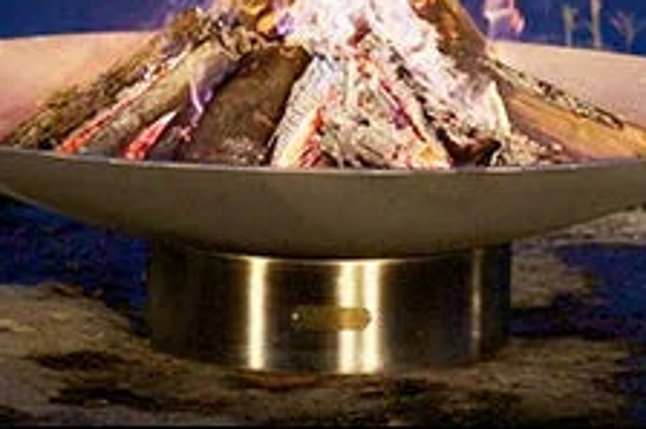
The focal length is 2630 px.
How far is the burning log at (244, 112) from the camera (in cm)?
465.2
